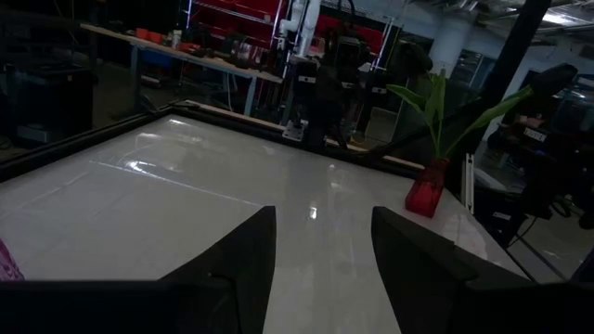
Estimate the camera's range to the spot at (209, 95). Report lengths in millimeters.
About 3656 millimeters.
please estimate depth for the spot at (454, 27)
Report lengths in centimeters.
Around 442.0 centimeters.
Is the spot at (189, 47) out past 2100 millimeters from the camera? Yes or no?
yes
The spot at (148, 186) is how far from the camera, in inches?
It's roughly 16.9 inches from the lens.
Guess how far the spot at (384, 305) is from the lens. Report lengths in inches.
Depth: 13.1 inches.
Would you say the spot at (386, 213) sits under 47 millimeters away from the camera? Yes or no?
no
